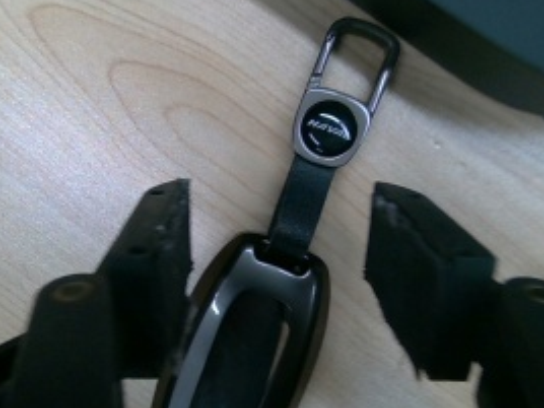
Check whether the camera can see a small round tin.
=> No
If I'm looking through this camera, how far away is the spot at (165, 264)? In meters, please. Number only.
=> 0.076
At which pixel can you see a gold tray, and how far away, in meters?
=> Not in this picture
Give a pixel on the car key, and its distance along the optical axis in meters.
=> (246, 358), 0.124 meters
